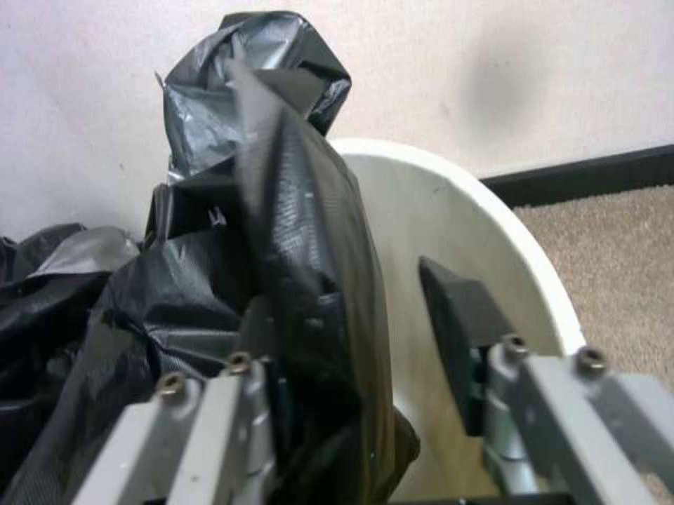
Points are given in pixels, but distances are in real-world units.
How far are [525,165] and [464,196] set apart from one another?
1.229 feet

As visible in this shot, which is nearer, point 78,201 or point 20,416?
point 20,416

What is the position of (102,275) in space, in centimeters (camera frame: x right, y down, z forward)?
(-34.0, 2.0, 49.6)

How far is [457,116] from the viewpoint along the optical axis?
46.8 centimetres

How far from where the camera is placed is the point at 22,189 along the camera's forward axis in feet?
1.683

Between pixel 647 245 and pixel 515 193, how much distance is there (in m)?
0.171

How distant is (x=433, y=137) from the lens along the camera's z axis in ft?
1.599

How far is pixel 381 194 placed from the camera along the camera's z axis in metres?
0.269

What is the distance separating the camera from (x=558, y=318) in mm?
160

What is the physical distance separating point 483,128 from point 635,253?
0.238 m

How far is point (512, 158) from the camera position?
20.15 inches

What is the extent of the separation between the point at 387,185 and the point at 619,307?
0.366 metres

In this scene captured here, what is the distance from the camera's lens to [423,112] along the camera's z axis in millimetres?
464

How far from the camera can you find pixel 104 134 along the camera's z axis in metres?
0.466

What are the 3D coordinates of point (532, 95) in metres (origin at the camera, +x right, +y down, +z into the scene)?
(0.261, -0.162, 0.450)

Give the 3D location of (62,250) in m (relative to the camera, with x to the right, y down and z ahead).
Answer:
(-0.383, -0.007, 0.476)

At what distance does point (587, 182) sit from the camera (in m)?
0.511

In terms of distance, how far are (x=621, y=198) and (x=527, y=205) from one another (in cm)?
12.8

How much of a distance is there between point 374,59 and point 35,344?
501 mm
